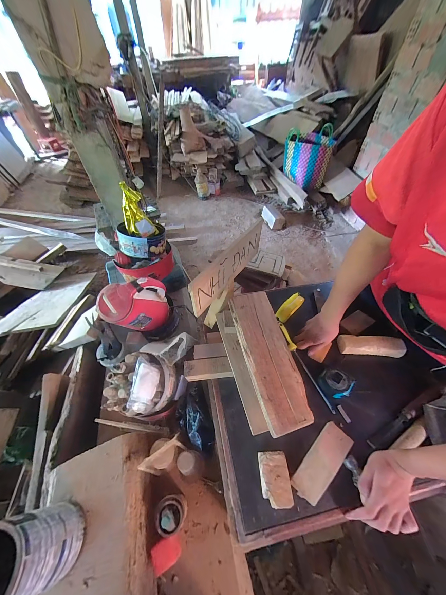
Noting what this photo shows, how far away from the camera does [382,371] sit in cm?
61.3

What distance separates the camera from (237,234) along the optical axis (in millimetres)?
2357

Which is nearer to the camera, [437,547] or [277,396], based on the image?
[277,396]

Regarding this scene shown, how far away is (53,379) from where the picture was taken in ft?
2.32

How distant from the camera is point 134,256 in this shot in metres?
0.85

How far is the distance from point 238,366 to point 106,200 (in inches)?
39.80

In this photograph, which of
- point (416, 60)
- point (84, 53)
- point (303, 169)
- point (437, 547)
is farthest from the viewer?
point (303, 169)

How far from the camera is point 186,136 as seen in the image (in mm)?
2351

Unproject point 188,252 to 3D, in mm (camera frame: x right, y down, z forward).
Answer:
(-344, -438, 2064)

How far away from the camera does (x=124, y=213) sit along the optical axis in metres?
0.83

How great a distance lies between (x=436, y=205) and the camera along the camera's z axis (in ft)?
0.71

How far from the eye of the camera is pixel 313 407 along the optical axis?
0.54 meters

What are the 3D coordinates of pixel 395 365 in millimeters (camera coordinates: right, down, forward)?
(509, 203, 609)

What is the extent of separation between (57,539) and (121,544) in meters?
0.13

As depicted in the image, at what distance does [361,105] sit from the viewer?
2009mm

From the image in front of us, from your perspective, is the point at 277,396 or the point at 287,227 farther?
the point at 287,227

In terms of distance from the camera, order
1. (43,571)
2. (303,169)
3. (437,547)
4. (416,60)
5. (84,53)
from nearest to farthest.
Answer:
1. (43,571)
2. (84,53)
3. (437,547)
4. (416,60)
5. (303,169)

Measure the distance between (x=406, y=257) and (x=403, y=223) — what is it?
0.164 feet

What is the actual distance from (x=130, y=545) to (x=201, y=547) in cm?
18.6

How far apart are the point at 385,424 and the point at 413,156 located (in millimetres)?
594

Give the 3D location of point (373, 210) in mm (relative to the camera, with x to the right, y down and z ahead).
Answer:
(230, -132, 325)

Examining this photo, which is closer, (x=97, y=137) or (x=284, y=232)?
(x=97, y=137)

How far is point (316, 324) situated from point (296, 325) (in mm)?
112
